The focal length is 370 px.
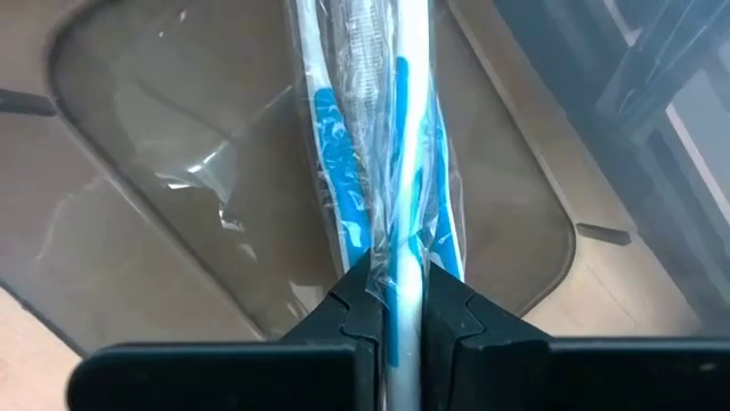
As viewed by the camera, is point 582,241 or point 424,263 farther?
point 582,241

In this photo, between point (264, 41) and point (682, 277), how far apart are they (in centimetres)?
19.7

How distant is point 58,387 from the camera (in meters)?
0.119

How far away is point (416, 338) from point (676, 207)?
137 mm

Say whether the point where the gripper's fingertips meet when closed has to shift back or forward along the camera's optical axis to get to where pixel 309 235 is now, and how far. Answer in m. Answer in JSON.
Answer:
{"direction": "forward", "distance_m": 0.020}

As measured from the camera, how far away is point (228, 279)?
12.5 centimetres

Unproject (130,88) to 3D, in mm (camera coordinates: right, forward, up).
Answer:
(-70, 111, 34)

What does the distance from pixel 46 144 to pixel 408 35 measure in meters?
0.110

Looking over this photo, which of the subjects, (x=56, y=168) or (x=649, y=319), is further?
(x=649, y=319)

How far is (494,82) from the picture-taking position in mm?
134

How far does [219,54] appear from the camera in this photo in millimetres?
115

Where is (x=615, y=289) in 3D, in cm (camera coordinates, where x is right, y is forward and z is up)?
(10.9, 15.9, -3.8)

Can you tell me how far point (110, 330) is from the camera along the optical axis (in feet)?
0.393

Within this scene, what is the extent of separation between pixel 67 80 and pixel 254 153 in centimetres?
5.7

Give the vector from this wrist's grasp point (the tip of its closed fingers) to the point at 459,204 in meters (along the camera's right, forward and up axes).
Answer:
(0.025, 0.029, 0.017)

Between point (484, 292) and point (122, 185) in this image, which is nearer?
point (122, 185)

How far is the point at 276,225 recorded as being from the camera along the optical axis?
0.126m

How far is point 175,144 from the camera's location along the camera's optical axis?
0.380 ft

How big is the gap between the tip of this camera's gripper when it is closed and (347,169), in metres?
0.032

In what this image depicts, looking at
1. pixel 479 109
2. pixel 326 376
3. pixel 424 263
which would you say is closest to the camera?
pixel 326 376

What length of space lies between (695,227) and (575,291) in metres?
0.055

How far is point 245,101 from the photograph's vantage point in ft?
0.390

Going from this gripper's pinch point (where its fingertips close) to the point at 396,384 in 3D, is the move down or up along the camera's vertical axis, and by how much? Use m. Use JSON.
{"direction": "down", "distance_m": 0.017}

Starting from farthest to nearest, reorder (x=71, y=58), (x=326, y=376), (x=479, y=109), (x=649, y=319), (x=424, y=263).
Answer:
(x=649, y=319)
(x=479, y=109)
(x=71, y=58)
(x=424, y=263)
(x=326, y=376)

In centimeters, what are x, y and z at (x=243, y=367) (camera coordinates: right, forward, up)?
(-1.1, 3.4, -1.5)

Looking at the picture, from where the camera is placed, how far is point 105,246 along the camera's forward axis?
117mm

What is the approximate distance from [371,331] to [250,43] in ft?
0.320
